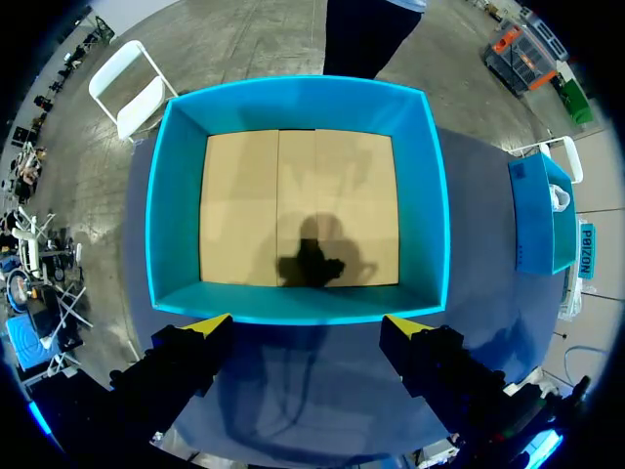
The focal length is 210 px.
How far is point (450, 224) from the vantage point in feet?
1.139

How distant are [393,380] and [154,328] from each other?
54.2 cm

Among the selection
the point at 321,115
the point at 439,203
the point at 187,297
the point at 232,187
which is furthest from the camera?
the point at 232,187

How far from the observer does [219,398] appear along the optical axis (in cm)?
33.9

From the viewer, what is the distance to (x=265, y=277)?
338mm

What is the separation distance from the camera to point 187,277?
11.59 inches

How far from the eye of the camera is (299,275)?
339mm

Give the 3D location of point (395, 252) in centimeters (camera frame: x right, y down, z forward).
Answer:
(15.0, 2.3, 34.2)

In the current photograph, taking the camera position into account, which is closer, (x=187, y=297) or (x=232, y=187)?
(x=187, y=297)

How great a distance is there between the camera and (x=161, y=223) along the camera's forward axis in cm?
22.7

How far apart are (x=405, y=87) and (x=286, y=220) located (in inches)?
11.06

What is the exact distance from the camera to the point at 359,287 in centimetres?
33.6

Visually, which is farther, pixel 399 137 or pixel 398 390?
pixel 398 390

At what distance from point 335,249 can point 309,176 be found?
13.1cm

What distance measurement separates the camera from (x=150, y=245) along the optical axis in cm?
20.4

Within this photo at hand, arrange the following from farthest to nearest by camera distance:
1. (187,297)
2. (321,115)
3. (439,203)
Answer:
(321,115)
(187,297)
(439,203)

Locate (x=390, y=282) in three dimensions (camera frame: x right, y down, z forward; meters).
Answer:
(0.142, 0.076, 0.340)

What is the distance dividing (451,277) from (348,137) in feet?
1.128

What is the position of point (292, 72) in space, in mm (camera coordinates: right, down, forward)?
(-126, -1204, 1129)

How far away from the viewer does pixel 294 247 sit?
339mm

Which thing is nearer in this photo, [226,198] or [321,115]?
[321,115]

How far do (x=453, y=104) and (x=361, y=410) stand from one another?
6.738 ft

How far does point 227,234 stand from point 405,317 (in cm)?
30.0
